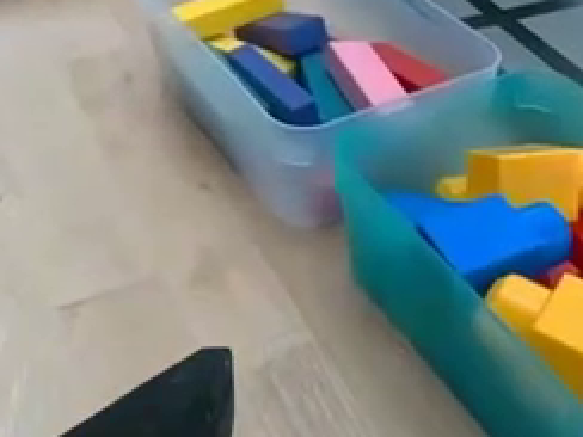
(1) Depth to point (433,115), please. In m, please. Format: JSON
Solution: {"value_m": 0.349}
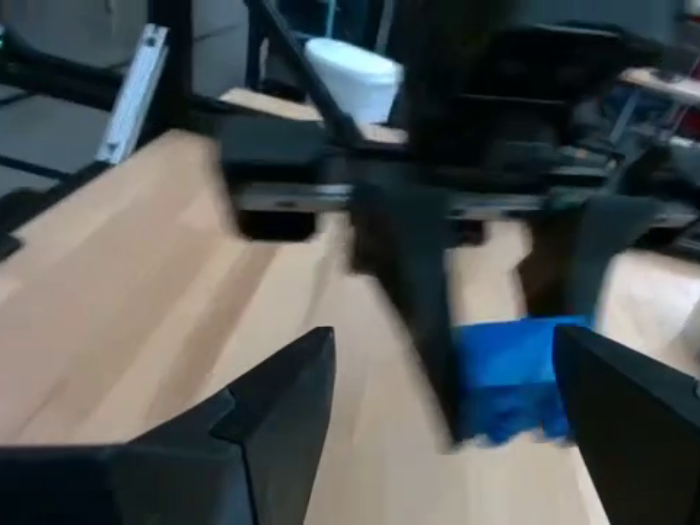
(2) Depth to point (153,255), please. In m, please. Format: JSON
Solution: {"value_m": 0.375}
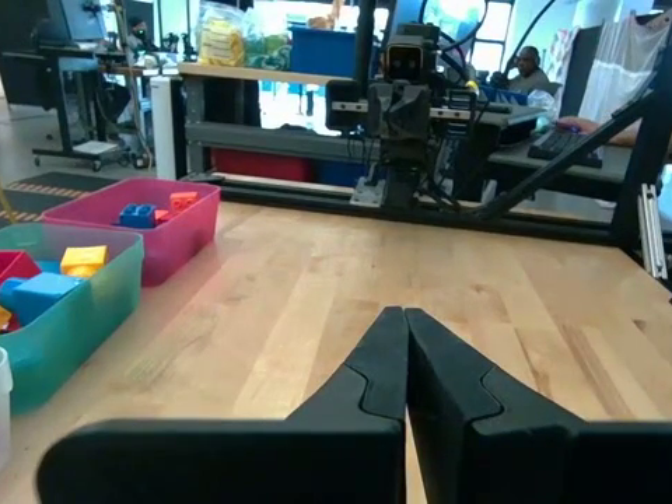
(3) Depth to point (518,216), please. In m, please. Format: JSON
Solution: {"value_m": 0.715}
